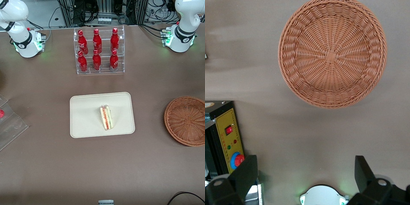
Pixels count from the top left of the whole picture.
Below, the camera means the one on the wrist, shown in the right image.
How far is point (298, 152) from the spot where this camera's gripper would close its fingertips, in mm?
484

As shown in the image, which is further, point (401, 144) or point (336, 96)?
point (401, 144)

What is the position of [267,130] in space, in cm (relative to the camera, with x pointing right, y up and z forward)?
(-14.5, -10.3, 61.8)

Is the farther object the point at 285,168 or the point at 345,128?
the point at 285,168

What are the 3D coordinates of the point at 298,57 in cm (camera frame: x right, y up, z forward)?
(-2.6, 13.4, 50.4)

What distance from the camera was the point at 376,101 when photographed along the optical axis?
20.32 inches

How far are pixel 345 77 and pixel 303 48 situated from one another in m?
0.15

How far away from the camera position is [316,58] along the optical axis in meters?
0.49

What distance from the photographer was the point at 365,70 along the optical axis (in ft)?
1.56

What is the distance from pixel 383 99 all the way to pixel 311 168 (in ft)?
1.23

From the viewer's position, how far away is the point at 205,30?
0.54 m

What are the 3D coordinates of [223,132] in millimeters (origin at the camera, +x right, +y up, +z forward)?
(-265, -95, 540)

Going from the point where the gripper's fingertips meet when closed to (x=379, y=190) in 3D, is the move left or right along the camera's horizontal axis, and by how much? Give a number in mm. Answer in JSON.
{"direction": "right", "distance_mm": 42}

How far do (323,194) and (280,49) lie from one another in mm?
534

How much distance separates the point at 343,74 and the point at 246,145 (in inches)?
17.89

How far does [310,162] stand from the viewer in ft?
2.08

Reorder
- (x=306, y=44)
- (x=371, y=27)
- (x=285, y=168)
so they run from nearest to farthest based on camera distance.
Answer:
(x=371, y=27)
(x=306, y=44)
(x=285, y=168)

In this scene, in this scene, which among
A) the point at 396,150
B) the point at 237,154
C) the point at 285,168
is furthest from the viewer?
the point at 285,168

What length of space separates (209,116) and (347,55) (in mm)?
427

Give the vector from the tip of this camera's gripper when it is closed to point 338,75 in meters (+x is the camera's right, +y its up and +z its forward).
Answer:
(0.094, 0.137, 0.335)

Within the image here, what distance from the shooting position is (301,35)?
48.0 centimetres

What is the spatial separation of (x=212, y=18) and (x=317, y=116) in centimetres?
44.2

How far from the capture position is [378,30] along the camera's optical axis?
1.318 ft

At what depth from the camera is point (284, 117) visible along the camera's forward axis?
0.59 meters

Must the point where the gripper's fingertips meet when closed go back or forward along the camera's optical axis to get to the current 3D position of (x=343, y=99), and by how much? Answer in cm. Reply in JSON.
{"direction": "forward", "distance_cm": 32.8}

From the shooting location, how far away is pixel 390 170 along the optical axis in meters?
0.59

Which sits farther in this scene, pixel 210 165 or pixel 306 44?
pixel 210 165
